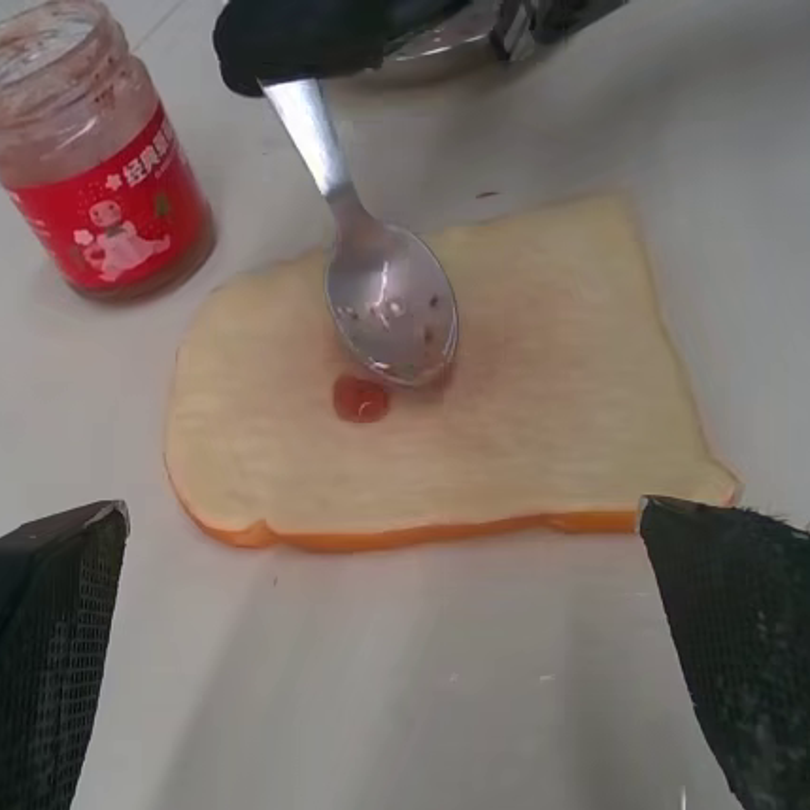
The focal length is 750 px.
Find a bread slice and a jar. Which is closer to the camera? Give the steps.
Bread slice: at (559, 420), depth ≈ 17.5 cm
Jar: at (61, 104), depth ≈ 20.8 cm
Compare the depths: 17.5 < 20.8
Closer to the camera: bread slice
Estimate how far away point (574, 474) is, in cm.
16.6
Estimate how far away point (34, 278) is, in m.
0.288
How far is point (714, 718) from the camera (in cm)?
8.4
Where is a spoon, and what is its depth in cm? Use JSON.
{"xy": [391, 303], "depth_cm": 17.6}
